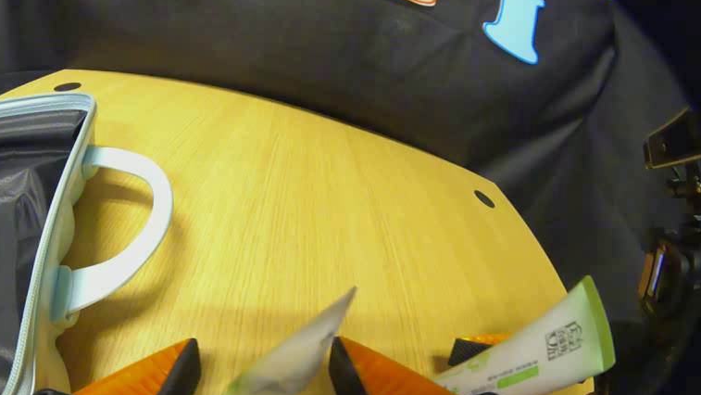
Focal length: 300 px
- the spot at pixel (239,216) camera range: 249 mm
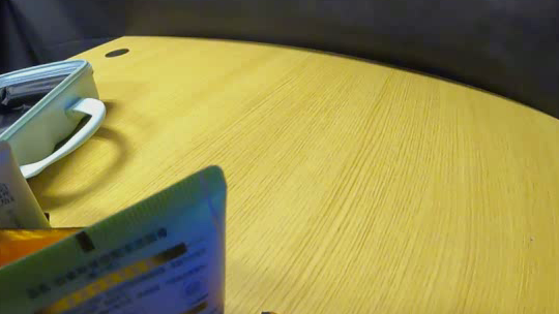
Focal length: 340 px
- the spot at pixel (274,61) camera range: 529 mm
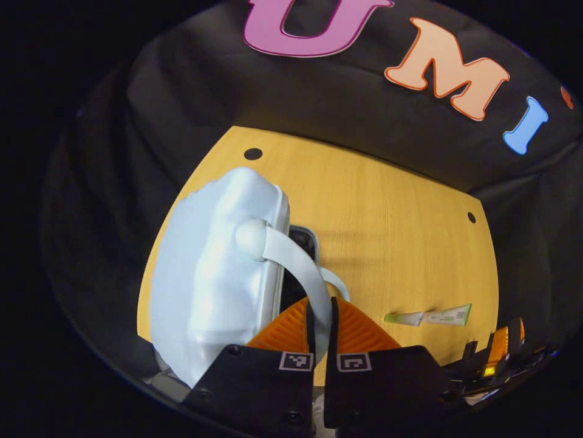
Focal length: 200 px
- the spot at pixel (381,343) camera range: 70 mm
